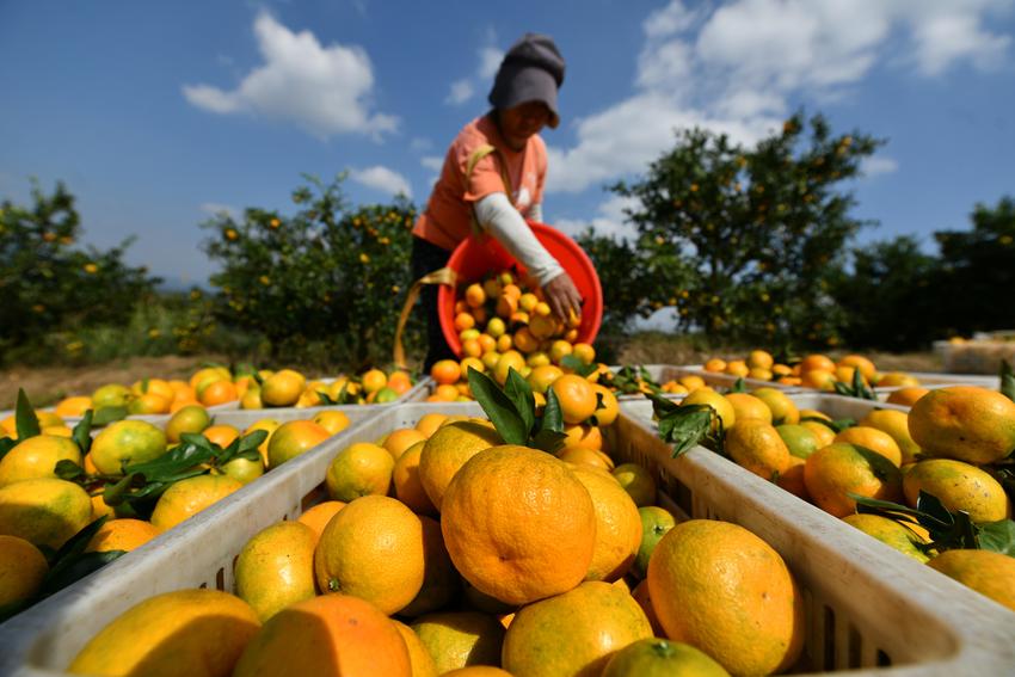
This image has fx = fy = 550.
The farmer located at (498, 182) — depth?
Close to 1.671 metres.

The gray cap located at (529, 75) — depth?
Close to 1.684 metres.

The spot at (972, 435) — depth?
Close to 0.842 metres.

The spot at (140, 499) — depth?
Close to 0.882 metres.

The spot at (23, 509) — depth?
Close to 0.805 metres.

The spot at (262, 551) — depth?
Close to 0.718 metres.

